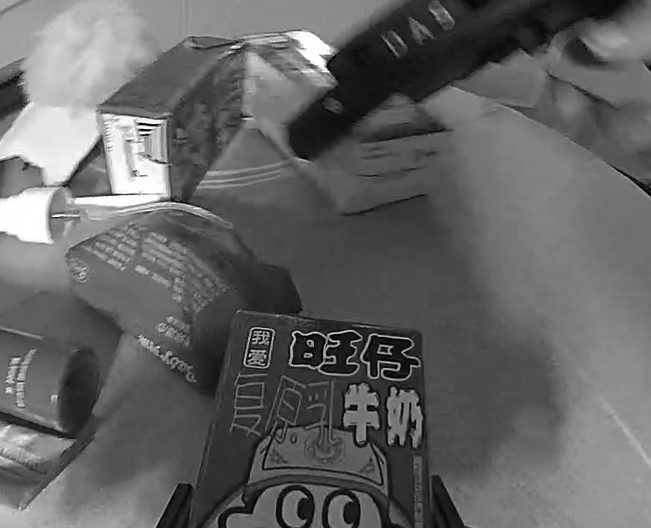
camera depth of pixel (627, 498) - 13.3 centimetres
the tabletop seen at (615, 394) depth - 16.3 centimetres
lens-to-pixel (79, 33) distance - 20.4 centimetres
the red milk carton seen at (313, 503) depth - 9.2 centimetres
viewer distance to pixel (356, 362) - 11.8 centimetres
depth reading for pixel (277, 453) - 10.0 centimetres
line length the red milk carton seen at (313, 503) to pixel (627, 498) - 11.2 centimetres
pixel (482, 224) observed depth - 22.4 centimetres
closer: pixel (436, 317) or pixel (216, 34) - Pixel (436, 317)
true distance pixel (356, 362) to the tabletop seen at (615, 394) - 11.1 centimetres
